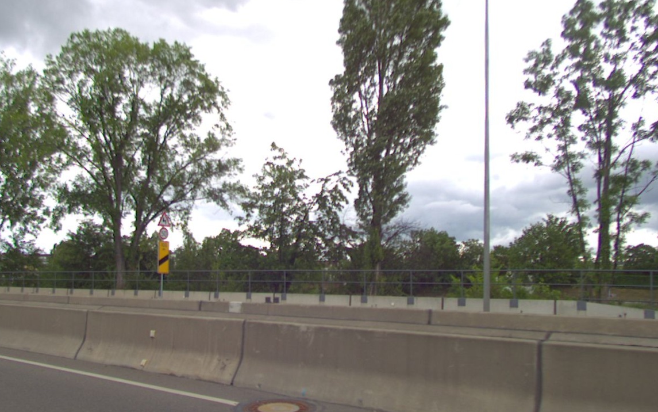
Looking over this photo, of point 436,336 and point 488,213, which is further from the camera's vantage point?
point 488,213

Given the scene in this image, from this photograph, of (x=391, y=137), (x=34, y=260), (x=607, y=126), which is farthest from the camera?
(x=34, y=260)

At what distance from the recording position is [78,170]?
112 feet

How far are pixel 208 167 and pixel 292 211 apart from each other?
11965 mm

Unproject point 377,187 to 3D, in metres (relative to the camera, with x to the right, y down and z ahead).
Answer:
(2.10, -0.77, 26.32)

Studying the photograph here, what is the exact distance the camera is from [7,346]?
1001 centimetres

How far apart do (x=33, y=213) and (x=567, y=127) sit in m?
43.7

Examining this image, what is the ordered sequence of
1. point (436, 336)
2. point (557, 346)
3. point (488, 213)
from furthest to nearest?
point (488, 213), point (436, 336), point (557, 346)

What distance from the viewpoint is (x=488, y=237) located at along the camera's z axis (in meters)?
19.3

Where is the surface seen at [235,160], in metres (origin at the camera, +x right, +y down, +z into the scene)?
(-6.65, -3.13, 40.62)

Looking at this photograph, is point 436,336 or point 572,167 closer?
point 436,336

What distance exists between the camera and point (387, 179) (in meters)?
25.7

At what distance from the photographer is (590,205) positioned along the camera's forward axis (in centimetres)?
2500

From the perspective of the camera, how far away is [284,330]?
673 centimetres

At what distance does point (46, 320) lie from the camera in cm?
966

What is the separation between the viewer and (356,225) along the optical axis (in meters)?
28.3

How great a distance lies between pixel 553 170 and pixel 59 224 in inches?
1214

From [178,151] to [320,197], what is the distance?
11265mm

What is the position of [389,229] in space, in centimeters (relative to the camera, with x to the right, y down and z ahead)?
(291, 113, 2874)

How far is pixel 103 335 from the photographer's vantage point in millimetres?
8678

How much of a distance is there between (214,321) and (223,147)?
30.5 meters

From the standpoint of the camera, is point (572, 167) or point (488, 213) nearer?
point (488, 213)

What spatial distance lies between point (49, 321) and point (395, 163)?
1821 cm
